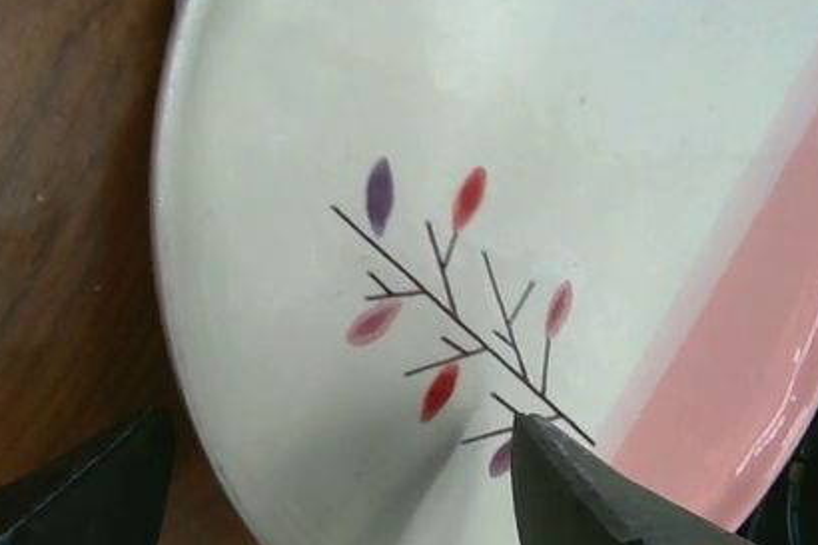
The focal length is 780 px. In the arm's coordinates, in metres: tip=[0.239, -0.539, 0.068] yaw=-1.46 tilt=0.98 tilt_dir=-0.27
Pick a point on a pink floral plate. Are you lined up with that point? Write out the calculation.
Pink floral plate: at (529, 174)
Where the gripper would land if lowered vertically: (338, 428)
Offset right in the image ≈ 0.043 m
Offset up in the image ≈ 0.053 m
Image right, in the arm's axes = (cos(yaw), sin(yaw)) = (cos(-1.46), sin(-1.46)) = (0.111, -0.994)
Image up, in the arm's axes = (-sin(yaw), cos(yaw)) = (0.994, 0.111)
Move = offset right × image right + offset up × image up = 0.043 × (0.111, -0.994) + 0.053 × (0.994, 0.111) = (0.057, -0.037) m
New position = tip + move = (0.239, -0.539) + (0.057, -0.037) = (0.296, -0.576) m
Length of the move = √(0.057² + (-0.037)²) = 0.068 m
Lined up (within 0.02 m)? 0.068 ≥ 0.02, so no
